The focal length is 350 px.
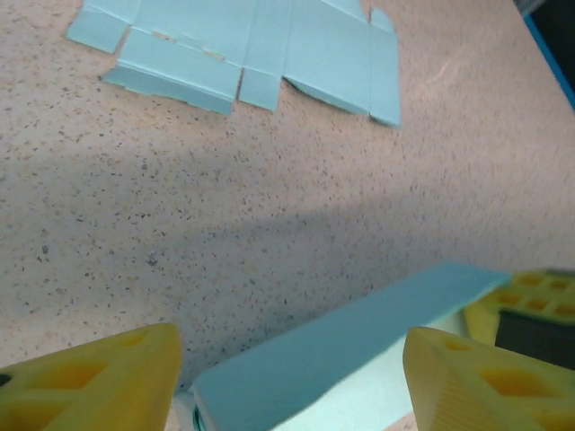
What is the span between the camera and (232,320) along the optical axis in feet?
0.80

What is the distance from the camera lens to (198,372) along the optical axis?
0.737ft

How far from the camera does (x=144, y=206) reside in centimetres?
25.1

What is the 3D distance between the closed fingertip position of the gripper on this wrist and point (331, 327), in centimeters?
6.4

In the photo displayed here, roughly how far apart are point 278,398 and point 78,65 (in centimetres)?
28.6

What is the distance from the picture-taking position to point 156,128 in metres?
0.28

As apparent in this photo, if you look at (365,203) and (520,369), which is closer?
(520,369)

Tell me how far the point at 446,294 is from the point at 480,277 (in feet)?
0.08

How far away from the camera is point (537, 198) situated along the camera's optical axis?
0.43 metres

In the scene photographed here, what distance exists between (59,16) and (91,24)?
0.078ft

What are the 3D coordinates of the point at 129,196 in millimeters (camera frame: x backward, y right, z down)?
(-250, -113, -14)

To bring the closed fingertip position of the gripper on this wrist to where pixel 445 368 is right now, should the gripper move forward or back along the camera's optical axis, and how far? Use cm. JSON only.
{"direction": "back", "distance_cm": 2.3}

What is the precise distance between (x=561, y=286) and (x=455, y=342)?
0.381ft

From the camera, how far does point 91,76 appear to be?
0.893ft

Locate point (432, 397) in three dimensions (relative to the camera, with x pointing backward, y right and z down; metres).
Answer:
(-0.076, 0.032, 0.040)

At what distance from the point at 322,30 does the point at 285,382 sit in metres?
0.38

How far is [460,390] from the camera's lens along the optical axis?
0.210 feet

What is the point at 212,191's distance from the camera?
0.902ft

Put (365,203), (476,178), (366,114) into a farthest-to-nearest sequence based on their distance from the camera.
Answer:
1. (476,178)
2. (366,114)
3. (365,203)

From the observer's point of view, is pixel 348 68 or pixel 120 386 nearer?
pixel 120 386

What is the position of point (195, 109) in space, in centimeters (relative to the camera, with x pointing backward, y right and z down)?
(-29.7, -7.8, -8.9)

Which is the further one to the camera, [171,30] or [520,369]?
[171,30]

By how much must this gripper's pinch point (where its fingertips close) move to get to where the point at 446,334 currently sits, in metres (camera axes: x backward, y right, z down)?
(0.010, 0.037, -0.006)

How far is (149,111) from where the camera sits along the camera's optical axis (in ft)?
0.92

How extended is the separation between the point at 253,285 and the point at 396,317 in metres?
0.13

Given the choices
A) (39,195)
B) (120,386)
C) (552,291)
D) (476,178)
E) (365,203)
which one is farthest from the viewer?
(476,178)

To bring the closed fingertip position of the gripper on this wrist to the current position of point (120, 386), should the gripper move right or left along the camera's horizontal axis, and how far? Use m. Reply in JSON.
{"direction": "left", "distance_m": 0.031}
